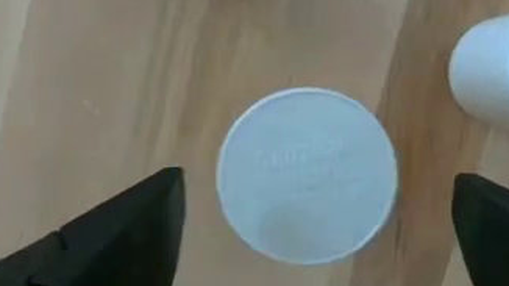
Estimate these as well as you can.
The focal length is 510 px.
Q1. How far is the orange bottle at pixel (306,175) in front of your fingers, counting only the gripper's forward direction? Tell me briefly.
A1. Around 1.5 cm to go.

Q2. How far do the fingertips need to slide left or right to match up with the orange bottle at pixel (306,175)? Tell me briefly.
A2. 0.4 cm to the left.

